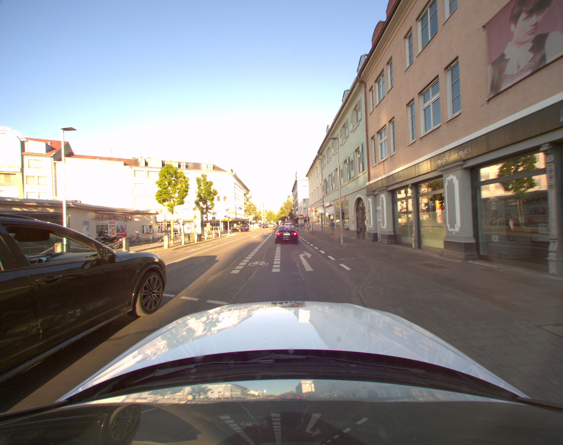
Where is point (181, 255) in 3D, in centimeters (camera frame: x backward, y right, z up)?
(-1227, -603, -199)

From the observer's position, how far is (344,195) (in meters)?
19.7

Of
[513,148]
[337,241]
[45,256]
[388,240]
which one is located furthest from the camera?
[337,241]

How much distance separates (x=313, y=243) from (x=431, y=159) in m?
9.55

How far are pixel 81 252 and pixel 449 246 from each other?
9678 mm

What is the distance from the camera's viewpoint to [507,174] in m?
6.98

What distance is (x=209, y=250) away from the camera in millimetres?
14162

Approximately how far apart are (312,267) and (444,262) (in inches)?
161

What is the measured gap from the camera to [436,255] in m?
7.75

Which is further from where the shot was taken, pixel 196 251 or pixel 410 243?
pixel 196 251

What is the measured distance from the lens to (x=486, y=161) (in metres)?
6.36

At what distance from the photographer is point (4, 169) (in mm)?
41291

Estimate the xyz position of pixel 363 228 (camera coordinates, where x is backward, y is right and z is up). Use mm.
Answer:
(-16233, 6029, -569)

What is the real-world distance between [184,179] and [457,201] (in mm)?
19637

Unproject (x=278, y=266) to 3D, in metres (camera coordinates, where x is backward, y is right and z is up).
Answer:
(-7.75, -0.24, -1.64)

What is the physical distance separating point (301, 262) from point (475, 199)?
6.20 meters

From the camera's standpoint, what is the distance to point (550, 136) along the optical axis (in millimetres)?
4682

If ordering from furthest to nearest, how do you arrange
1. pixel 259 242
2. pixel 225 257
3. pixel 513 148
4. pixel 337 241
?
1. pixel 259 242
2. pixel 337 241
3. pixel 225 257
4. pixel 513 148

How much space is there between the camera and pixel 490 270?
5.41m

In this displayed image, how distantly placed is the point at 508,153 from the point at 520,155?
10.5 inches

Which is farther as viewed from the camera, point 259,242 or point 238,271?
point 259,242

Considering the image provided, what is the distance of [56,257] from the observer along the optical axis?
9.26 feet

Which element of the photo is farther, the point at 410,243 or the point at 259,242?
the point at 259,242
